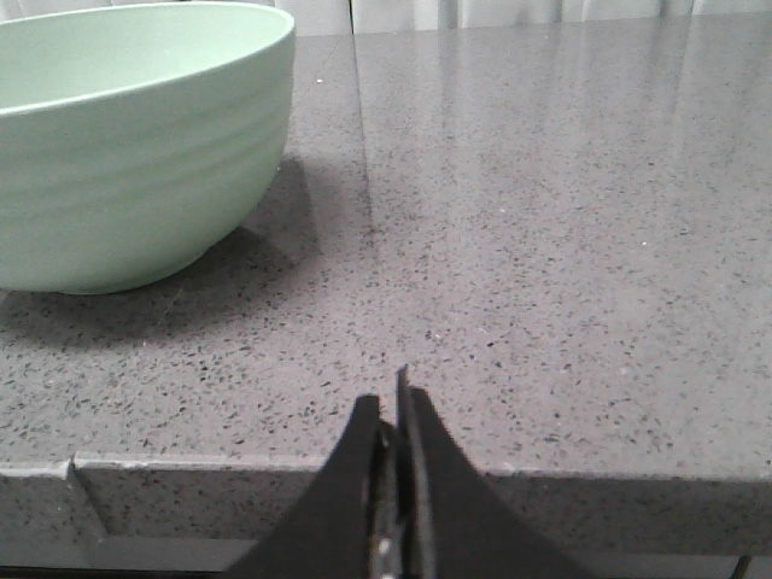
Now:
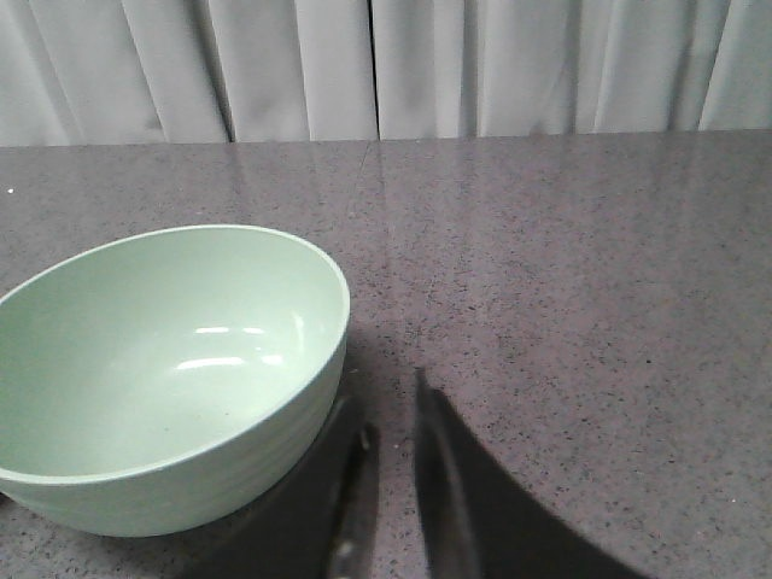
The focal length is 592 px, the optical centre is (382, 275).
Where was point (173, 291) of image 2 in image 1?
[97, 87]
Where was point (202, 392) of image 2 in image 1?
hidden
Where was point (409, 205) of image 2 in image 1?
[383, 74]
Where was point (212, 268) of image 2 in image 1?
[143, 60]
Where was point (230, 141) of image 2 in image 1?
hidden
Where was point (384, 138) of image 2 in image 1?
[357, 32]
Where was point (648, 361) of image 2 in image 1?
[649, 167]
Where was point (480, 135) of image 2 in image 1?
[461, 27]
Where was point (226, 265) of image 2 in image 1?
[158, 56]
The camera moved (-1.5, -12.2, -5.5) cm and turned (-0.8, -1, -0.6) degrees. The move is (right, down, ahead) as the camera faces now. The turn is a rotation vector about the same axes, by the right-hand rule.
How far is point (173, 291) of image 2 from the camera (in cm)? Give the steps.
In image 1: (97, 87)
Lens distortion: small
Corrected for the turn = (97, 87) rotated by (0.8, 1, 0.6) degrees = (110, 77)
Parallax in y = 77 - 291 = -214 px
Pixels from centre = 77 - 275 = -198 px
Depth = (focal length * move down - pixels from centre * move ahead) / parallax = (592 * (-12.2) - (-198) * (-5.5)) / (-214) = (-7222.4 - 1089) / (-214) = -8311.4 / (-214) = 38.8 cm
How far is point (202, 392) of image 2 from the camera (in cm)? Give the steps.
In image 1: hidden, so can't triangulate
Depth: about 38.2 cm
